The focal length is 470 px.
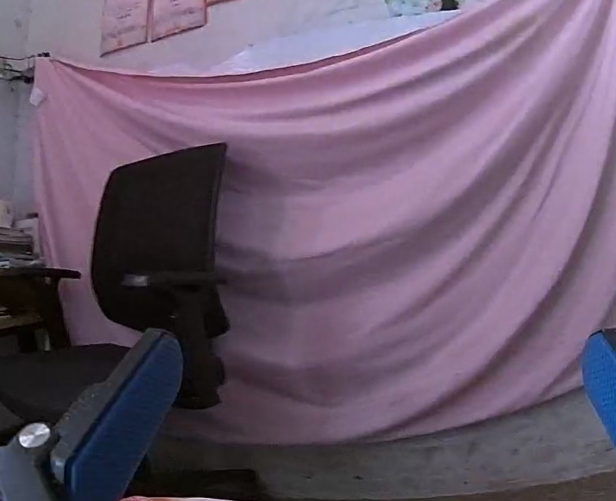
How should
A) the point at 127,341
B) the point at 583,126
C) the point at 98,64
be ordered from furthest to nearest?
the point at 98,64
the point at 127,341
the point at 583,126

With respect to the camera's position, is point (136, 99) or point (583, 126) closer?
point (583, 126)

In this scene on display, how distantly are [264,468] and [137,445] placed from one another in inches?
49.97

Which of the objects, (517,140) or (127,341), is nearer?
(517,140)

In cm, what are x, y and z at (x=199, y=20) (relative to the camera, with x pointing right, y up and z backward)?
(-33.6, 65.5, -121.7)

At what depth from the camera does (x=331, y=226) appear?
1079 millimetres

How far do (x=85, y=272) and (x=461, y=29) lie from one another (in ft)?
3.796

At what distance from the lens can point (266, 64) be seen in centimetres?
115.3

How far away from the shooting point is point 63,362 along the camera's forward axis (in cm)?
92.7

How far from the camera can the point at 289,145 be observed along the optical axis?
3.561 feet

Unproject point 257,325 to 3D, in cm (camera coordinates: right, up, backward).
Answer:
(-12.6, -18.3, -112.5)

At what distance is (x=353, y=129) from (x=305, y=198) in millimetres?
198

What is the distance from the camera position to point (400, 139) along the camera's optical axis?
1038 millimetres

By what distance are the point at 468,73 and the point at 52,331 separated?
4.000ft

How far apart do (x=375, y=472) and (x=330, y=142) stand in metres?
0.861

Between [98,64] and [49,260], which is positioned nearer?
[49,260]

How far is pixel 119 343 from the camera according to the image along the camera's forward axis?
1.165m

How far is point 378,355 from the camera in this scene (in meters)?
1.054

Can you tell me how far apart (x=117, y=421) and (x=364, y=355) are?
101.3 cm

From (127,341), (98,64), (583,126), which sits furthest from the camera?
(98,64)

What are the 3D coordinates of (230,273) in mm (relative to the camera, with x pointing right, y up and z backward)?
(-189, -59, -1129)

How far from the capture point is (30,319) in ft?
3.661

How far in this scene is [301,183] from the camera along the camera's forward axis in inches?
43.80
